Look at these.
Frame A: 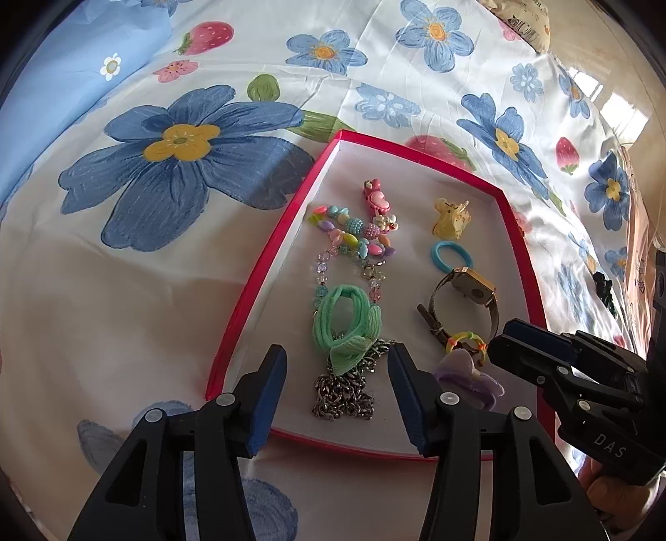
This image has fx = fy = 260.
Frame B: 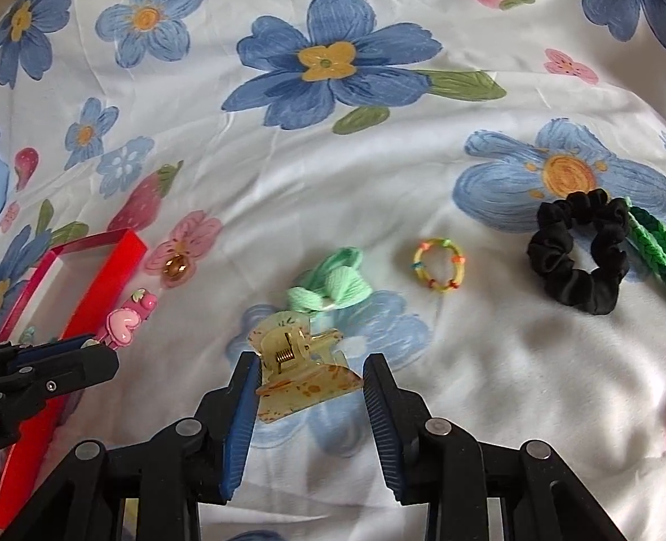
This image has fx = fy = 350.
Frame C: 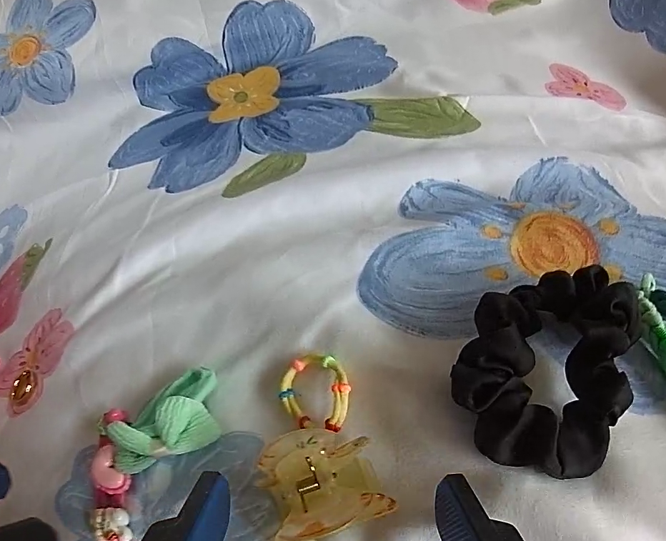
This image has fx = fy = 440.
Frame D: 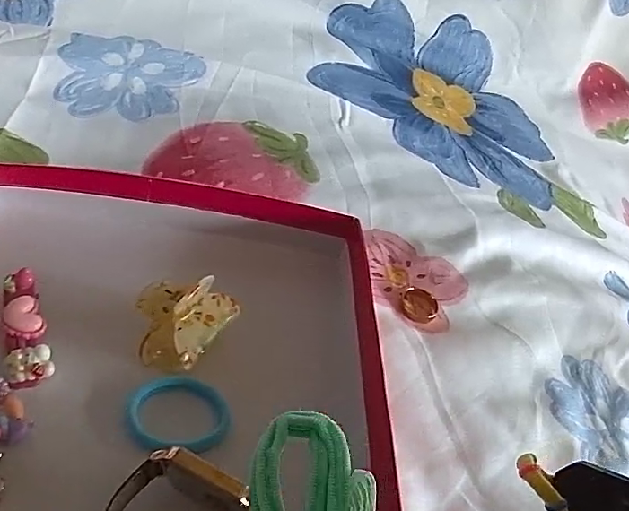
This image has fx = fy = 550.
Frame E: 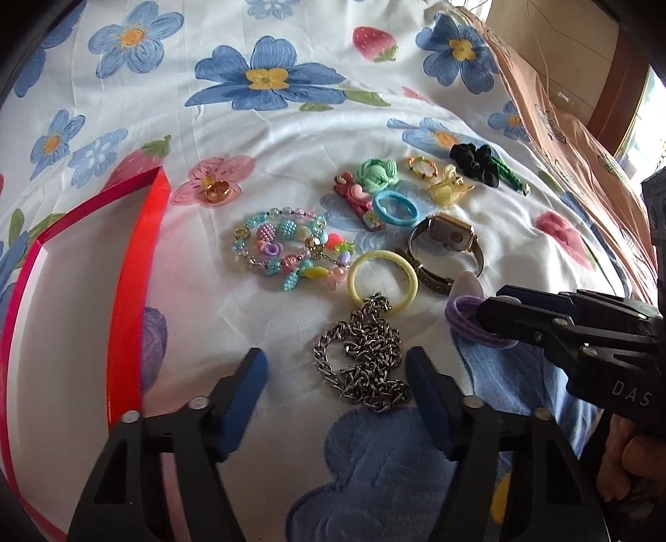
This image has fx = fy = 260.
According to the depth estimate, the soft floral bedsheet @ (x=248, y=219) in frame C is 255 mm from the camera.
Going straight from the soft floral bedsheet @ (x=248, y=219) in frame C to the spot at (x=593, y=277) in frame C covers 185 mm.
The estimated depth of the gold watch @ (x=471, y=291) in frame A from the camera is 179 mm.
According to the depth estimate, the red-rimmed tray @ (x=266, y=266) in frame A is 151 mm from the camera.
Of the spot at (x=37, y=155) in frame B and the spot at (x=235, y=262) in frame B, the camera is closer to the spot at (x=235, y=262) in frame B.
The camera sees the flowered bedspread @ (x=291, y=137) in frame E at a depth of 236 mm.
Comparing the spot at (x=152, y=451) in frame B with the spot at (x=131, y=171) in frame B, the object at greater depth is the spot at (x=131, y=171) in frame B.
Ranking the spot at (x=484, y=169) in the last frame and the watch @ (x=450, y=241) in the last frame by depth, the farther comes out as the spot at (x=484, y=169) in the last frame.
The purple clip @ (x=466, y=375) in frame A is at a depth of 133 mm.
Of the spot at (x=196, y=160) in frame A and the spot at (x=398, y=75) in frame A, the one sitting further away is the spot at (x=398, y=75) in frame A.
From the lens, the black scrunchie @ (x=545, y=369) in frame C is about 134 mm away.
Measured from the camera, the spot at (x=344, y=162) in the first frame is 251 mm away.
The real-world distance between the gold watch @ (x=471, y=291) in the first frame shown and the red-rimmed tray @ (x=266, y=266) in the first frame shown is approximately 149 mm.
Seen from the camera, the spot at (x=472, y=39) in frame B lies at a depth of 341 mm.
